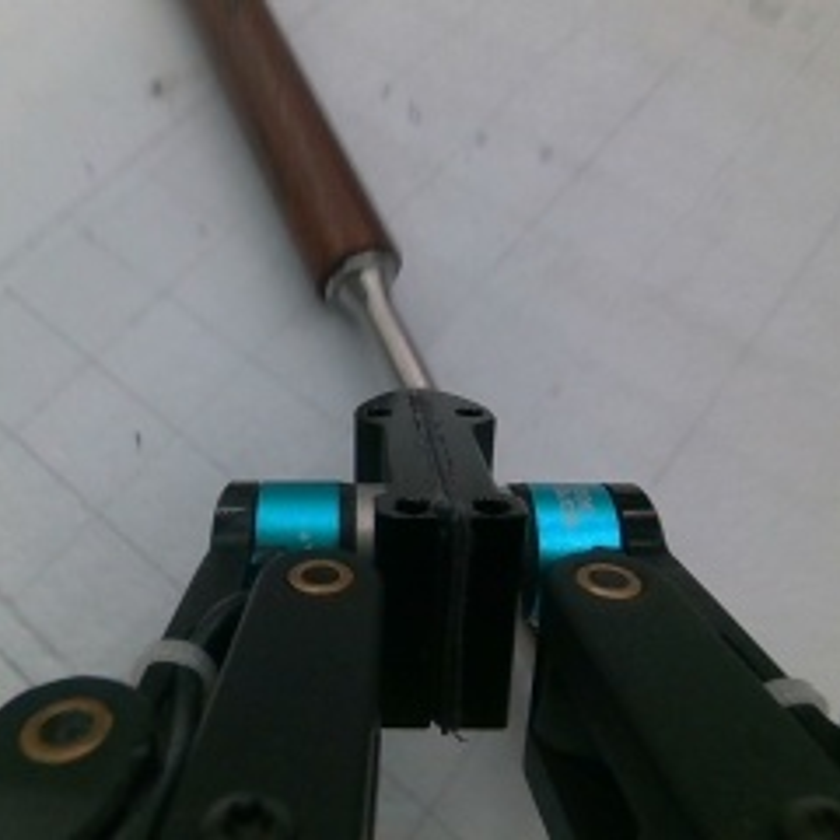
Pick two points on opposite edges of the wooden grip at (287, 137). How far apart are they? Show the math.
Actual size ≈ 1.5 cm
Opposite edges: (256, 153), (322, 120)
Apparent size = sqrt((322 - 256)^2 + (153 - 120)^2) = 74 px
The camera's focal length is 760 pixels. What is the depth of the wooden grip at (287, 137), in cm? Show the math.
Distance = focal length * actual size / apparent size = 760 * 1.5 / 74 = 15.4 cm
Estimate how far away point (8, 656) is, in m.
0.120
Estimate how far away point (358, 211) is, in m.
0.141
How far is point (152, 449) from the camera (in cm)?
13.5
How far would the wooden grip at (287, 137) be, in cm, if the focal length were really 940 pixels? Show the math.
Distance = focal length * actual size / apparent size = 940 * 1.5 / 74 = 19.1 cm
